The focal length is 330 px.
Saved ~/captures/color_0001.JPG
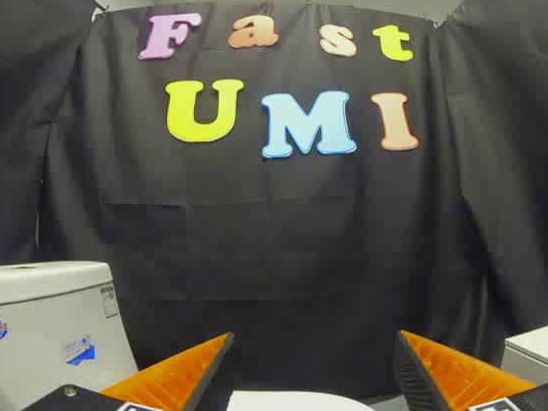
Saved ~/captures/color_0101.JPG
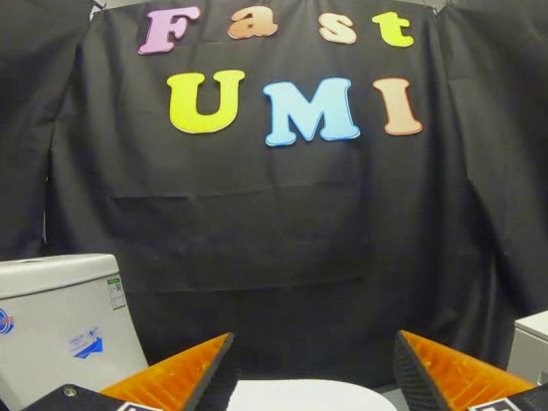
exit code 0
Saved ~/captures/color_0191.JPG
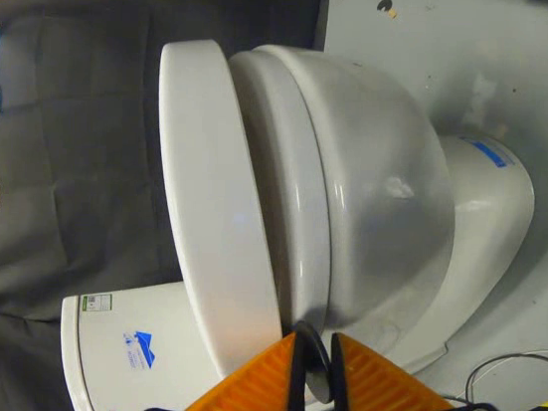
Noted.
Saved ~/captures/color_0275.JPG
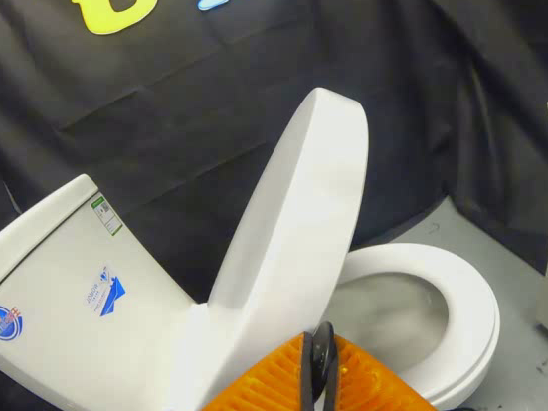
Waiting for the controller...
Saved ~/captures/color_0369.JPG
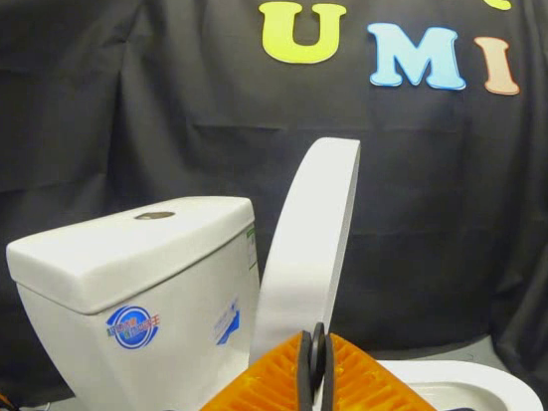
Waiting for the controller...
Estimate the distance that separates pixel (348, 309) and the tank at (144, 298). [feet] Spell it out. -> Three feet
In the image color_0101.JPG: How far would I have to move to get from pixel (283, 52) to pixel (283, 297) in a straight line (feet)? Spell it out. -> Four feet
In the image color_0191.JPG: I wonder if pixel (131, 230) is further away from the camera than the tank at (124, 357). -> Yes
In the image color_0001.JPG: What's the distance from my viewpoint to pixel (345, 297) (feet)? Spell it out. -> Four feet
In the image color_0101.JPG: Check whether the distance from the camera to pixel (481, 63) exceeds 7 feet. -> No
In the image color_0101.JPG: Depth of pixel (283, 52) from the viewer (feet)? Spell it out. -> Five feet
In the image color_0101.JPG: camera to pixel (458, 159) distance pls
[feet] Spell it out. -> Four feet
